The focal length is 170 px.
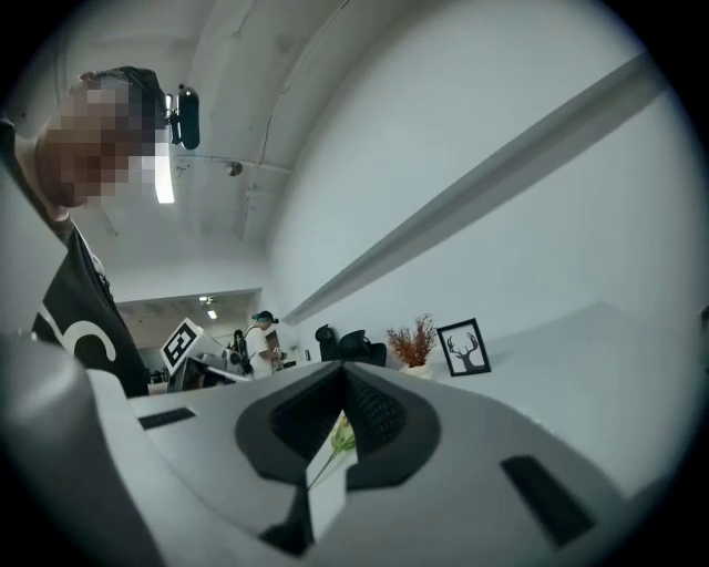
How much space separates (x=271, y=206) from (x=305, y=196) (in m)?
1.061

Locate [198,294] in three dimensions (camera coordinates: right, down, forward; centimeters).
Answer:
(-227.7, 18.8, 205.3)

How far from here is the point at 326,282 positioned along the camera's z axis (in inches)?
57.25

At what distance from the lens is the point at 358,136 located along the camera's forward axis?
998 millimetres

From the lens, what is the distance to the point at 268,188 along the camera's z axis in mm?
2009

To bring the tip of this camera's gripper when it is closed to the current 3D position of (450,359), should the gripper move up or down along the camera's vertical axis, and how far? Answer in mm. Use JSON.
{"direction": "down", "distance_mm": 241}

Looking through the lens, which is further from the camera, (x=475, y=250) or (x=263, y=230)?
(x=263, y=230)

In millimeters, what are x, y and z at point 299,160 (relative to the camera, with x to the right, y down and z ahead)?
(-578, -1455, 1700)

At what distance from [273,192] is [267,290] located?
1609 millimetres

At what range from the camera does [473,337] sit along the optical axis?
0.481 metres

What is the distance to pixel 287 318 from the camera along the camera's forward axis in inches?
97.18

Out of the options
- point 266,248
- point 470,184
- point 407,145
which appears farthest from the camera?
point 266,248

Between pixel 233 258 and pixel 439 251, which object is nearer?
pixel 439 251

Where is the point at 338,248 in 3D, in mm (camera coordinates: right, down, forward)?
(-76, -257, 1280)

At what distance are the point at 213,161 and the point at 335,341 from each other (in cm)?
232.4

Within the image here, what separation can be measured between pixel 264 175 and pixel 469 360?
256.9cm

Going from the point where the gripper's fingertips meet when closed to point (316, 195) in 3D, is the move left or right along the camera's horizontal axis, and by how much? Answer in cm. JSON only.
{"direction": "left", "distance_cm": 29.6}

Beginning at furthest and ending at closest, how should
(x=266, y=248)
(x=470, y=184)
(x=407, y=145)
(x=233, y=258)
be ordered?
(x=266, y=248), (x=233, y=258), (x=407, y=145), (x=470, y=184)

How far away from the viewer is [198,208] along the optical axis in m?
1.917

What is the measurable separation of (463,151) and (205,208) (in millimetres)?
3118

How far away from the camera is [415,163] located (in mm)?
729

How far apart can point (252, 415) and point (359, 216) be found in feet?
3.764

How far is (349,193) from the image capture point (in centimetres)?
112.8

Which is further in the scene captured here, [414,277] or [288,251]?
[288,251]

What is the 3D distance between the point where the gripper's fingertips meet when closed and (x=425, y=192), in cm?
87.2

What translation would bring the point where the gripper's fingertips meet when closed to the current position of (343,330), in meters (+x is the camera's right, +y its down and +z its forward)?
(-0.034, 0.417, 1.462)

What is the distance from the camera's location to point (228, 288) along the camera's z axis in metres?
2.371
